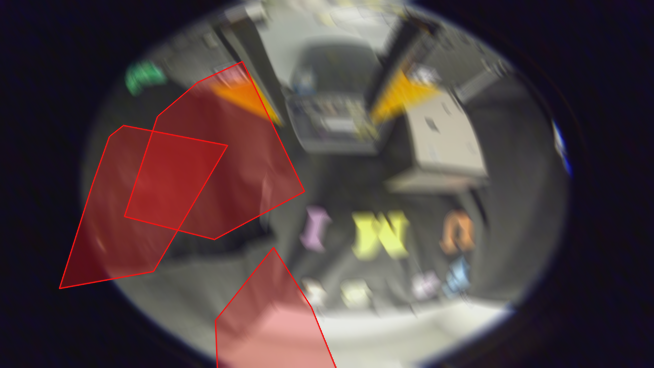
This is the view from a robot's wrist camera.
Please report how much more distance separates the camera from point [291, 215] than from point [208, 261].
64.6cm
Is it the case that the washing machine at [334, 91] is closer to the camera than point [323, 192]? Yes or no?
yes
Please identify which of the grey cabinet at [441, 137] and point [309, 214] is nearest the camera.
the grey cabinet at [441, 137]
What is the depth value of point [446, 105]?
50.4cm
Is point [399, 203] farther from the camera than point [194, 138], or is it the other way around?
point [399, 203]
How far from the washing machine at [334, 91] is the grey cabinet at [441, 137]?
43.4cm
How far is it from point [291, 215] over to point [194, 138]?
82.8cm
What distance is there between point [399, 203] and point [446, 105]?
77.0cm
